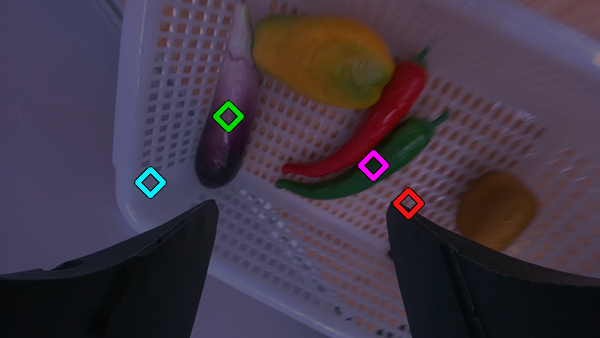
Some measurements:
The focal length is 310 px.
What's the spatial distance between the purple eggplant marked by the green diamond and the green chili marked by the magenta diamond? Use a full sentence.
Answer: The straight-line distance between the purple eggplant marked by the green diamond and the green chili marked by the magenta diamond is 0.135 meters.
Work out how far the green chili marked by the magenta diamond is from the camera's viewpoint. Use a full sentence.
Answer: The distance from the camera to the green chili marked by the magenta diamond comes out to 0.268 meters.
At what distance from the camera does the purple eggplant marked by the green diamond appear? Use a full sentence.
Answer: In camera coordinates, the purple eggplant marked by the green diamond has a depth of 0.269 meters.
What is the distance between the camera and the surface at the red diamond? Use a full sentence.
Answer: From the viewpoint of this photo, the surface at the red diamond is 0.307 meters away.
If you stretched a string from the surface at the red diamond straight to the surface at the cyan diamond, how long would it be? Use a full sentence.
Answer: Measured point to point, the surface at the red diamond and the surface at the cyan diamond are 0.248 meters apart.
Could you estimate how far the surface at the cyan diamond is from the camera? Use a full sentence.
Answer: The surface at the cyan diamond appears at a camera distance of 0.273 meters.
